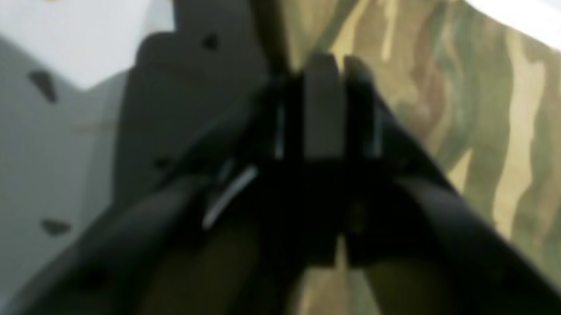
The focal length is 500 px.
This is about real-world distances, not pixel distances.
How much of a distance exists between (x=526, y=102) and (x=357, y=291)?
0.091 metres

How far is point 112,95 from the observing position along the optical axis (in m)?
0.117

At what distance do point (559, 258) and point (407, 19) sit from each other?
9.9 cm

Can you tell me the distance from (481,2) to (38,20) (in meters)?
0.137

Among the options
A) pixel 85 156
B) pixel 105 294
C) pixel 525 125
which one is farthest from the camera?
pixel 525 125

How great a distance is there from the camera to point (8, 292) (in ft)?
0.349

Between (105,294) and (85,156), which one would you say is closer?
(105,294)

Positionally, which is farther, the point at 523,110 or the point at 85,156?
the point at 523,110

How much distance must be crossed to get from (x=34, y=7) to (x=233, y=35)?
0.046 meters

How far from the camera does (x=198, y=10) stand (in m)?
0.127

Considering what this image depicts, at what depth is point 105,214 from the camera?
0.377 feet

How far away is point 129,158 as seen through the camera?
0.118 meters

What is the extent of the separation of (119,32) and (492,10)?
126 mm

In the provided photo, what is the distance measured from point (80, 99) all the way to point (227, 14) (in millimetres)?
42

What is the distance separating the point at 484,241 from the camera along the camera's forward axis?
0.068 m

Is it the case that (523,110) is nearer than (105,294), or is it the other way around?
(105,294)

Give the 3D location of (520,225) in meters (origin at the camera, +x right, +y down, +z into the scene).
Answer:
(0.080, 0.023, 0.161)

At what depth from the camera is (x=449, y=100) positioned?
15.0 cm

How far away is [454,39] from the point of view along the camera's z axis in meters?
0.153

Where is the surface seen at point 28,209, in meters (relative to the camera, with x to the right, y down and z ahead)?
(-0.053, 0.011, 0.109)

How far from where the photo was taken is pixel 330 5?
129 millimetres

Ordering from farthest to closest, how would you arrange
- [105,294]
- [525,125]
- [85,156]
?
[525,125]
[85,156]
[105,294]

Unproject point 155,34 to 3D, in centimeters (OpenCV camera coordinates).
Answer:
(-3.0, -3.0, 12.2)
